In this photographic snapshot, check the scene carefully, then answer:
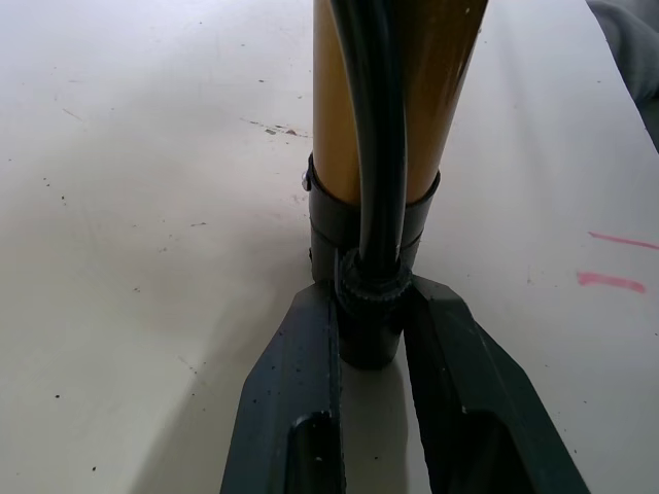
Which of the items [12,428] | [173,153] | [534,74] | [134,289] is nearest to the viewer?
[12,428]

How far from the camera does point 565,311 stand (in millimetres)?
114

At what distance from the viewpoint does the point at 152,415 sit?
87mm

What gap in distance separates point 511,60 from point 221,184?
0.554 feet

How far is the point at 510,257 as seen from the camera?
4.92 inches

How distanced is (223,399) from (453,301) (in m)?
0.05

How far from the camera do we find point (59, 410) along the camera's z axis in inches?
3.41

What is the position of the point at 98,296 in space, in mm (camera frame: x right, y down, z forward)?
(-60, 13, 103)

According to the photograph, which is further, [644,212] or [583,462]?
[644,212]

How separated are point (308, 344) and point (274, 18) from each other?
0.662 feet

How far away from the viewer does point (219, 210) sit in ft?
0.41

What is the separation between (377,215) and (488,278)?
0.07 m

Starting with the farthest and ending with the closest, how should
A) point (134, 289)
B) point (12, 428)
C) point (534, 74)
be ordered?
1. point (534, 74)
2. point (134, 289)
3. point (12, 428)

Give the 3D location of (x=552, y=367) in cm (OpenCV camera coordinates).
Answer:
(5.6, 3.0, 10.2)

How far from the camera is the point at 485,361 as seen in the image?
0.213ft

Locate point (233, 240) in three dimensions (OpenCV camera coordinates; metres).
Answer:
(-0.029, -0.002, 0.117)

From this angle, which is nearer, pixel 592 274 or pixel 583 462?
pixel 583 462

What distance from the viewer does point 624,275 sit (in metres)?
0.12

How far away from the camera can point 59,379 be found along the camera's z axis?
0.297ft

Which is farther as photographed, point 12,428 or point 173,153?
point 173,153

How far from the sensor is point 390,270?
0.08 m

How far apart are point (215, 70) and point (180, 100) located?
0.088ft

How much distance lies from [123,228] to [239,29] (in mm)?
136
